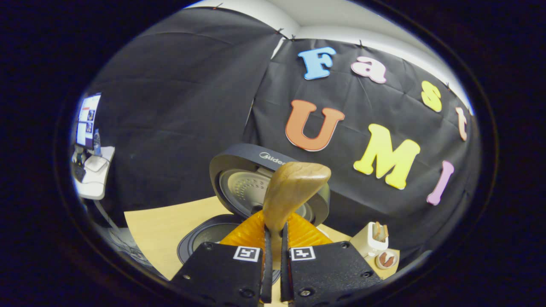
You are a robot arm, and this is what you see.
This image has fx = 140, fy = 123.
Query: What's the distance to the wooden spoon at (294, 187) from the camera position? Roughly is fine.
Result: roughly 3 inches
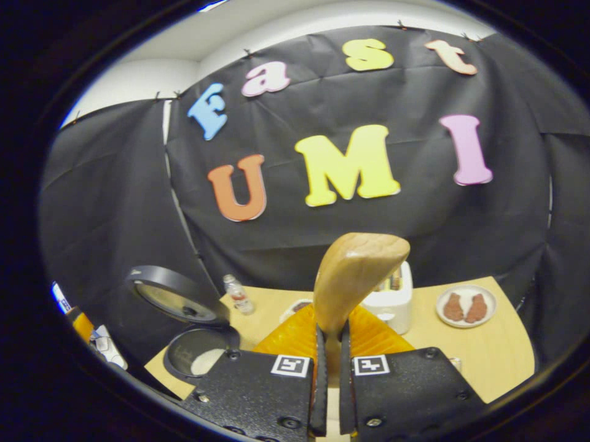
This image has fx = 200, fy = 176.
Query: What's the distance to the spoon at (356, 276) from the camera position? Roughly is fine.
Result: roughly 3 inches
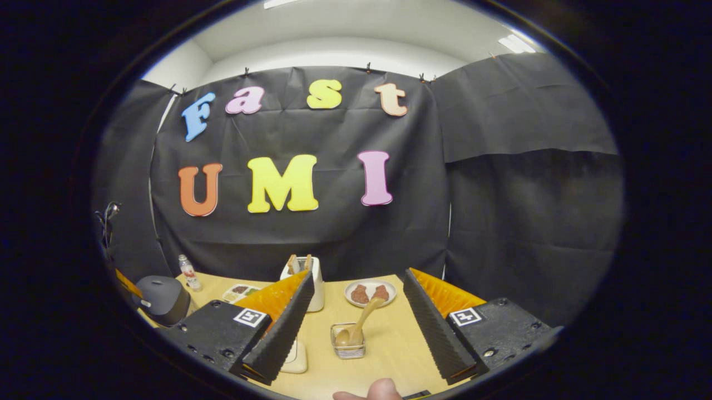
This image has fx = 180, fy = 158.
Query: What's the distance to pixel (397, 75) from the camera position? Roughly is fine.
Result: roughly 40 inches
